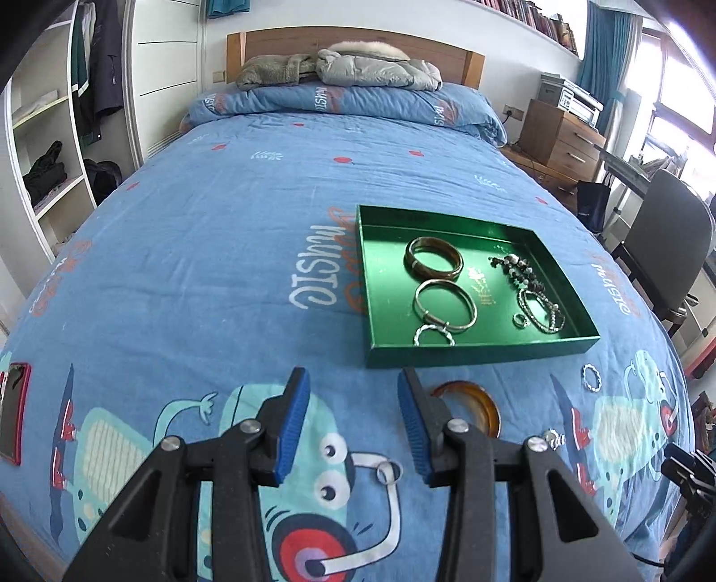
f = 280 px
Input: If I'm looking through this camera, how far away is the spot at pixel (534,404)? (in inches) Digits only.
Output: 8.5
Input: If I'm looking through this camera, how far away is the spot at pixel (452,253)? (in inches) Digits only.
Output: 13.5
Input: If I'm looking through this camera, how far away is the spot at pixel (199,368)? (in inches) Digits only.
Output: 8.5
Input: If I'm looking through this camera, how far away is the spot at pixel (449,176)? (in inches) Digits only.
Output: 22.9
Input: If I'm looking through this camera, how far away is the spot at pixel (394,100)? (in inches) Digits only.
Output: 38.6
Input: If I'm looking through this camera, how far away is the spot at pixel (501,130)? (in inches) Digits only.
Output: 42.1
